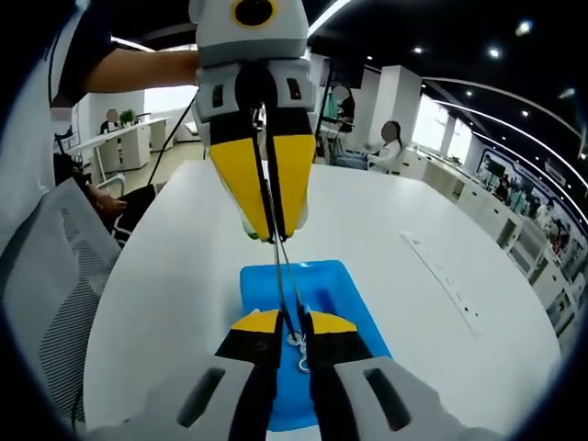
Give me the range from the camera to point (295, 258).
0.298 meters
Give me the range from the camera to point (346, 209).
0.459 meters
Give me the range from the camera to point (307, 253).
0.313 meters
Give me the range from the camera to point (263, 336).
0.076 meters
